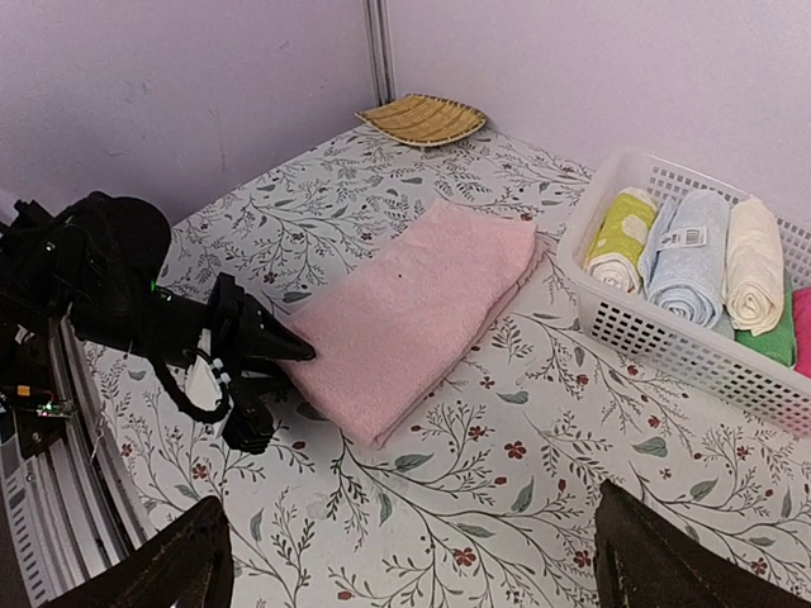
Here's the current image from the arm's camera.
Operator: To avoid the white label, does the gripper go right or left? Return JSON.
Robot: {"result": "left"}
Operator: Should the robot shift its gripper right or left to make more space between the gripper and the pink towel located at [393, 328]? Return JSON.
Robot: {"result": "right"}
